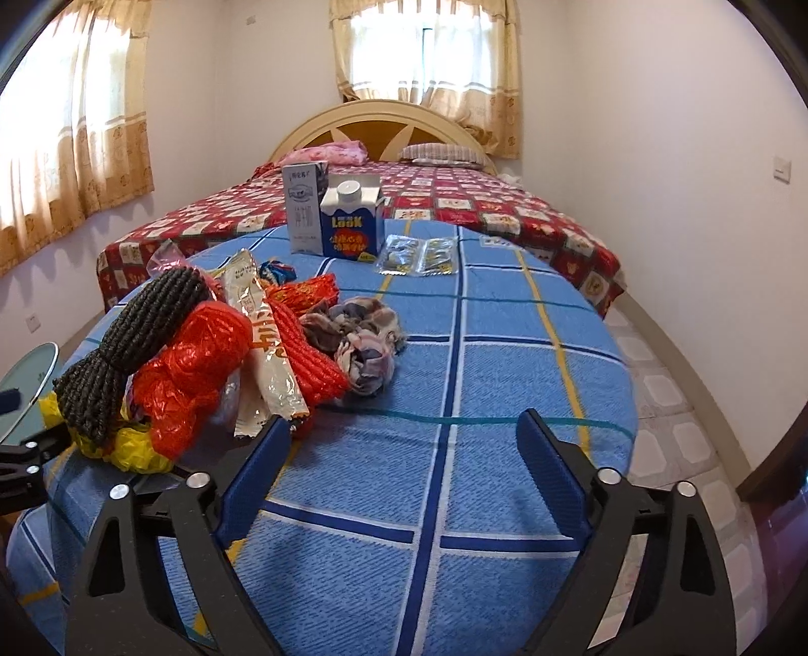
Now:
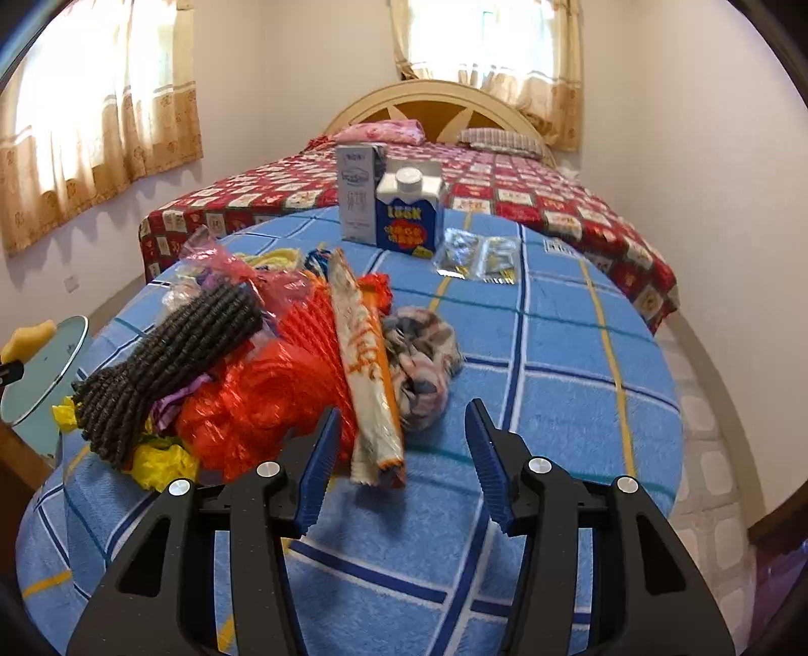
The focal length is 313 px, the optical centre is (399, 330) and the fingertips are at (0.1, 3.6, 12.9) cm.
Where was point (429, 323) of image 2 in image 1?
[373, 308]
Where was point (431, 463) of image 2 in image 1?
[384, 423]
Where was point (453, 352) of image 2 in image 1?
[396, 330]
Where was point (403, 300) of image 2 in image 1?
[349, 296]
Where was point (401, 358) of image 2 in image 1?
[349, 336]
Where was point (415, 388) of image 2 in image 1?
[362, 357]
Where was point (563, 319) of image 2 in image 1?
[500, 299]
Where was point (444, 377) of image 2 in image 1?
[388, 348]
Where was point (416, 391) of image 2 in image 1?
[363, 359]
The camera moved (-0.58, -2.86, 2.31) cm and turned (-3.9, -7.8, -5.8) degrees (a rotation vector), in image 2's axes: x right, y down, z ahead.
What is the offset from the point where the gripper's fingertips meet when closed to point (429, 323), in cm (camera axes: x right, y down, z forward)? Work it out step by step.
Same point in image 1: (373, 308)
Lens distortion: small
With the camera's turn undone = (373, 308) rotated by (3.9, 7.8, 5.8) degrees = (419, 286)
Parallax in y = 286 − 323 = -37 px
Pixels from centre = 286 − 330 = -44 px
Depth = (focal length × move down − pixels from centre × move ahead) / parallax = (313 × (-2.86) − (-44) × 2.31) / (-37) = (-895.18 − (-101.64)) / (-37) = -793.54 / (-37) = 21.4 cm
Right of the camera = (x − centre x) × depth / focal length = (429 − 399) × 21.4 / 313 = 2.1 cm
Down from the camera = (y − centre y) × depth / focal length = (323 − 330) × 21.4 / 313 = -0.5 cm
From the fingertips = (right, down, depth) − fingertips = (2.1, -0.5, 21.4) − (0.1, 3.6, 12.9) = (2.0, -4.1, 8.5) cm
Between the fingers? no
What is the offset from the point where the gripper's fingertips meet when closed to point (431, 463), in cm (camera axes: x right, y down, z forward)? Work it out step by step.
Same point in image 1: (384, 423)
Lens distortion: too large to triangulate
Estimated depth ≈ 15.1 cm
Right of the camera ≈ 1.7 cm
Down from the camera ≈ 6.9 cm
From the fingertips = (right, down, depth) − fingertips = (1.7, 6.9, 15.1) − (0.1, 3.6, 12.9) = (1.6, 3.3, 2.2) cm
Between the fingers? no
